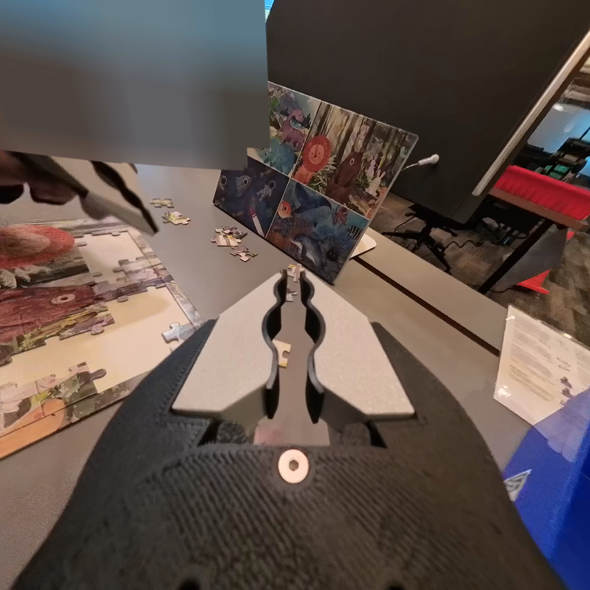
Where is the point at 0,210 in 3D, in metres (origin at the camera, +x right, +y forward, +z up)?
(-0.393, 0.331, 0.113)

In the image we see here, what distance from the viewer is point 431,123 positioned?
32.5cm

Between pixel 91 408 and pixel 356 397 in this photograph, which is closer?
pixel 356 397

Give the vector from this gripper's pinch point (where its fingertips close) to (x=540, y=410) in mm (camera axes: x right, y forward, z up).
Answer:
(307, 157, -159)

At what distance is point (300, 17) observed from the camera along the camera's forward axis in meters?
0.401

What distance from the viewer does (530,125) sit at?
28.3cm

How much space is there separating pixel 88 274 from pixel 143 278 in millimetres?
57

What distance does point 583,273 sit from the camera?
3215mm

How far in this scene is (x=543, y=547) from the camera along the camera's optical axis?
11.2 cm

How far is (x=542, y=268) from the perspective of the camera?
1600 mm

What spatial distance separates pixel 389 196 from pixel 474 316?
0.874 feet

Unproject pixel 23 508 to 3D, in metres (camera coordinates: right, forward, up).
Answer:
(-0.161, 0.147, -0.127)

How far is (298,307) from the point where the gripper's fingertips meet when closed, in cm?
18.9

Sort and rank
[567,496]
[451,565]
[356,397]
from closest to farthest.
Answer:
[451,565], [356,397], [567,496]

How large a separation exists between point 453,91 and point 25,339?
1.750 feet

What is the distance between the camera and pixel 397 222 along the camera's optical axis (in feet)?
9.293

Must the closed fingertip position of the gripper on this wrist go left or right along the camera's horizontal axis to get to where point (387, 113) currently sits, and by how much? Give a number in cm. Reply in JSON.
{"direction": "right", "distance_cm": 13.0}

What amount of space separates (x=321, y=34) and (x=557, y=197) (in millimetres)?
1387

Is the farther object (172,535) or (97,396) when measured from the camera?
(97,396)

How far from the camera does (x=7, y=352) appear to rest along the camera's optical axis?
20.6 centimetres

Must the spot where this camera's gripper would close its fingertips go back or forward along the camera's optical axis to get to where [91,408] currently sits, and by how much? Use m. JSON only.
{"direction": "forward", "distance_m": 0.040}

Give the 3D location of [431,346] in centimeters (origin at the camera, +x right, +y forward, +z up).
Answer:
(19.3, 35.0, -7.3)

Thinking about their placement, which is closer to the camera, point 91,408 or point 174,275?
point 91,408

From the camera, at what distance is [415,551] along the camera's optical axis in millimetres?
40

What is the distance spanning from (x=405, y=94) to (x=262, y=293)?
38.7 cm

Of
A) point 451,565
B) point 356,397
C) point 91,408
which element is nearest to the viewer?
point 451,565

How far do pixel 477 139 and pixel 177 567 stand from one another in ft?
1.411
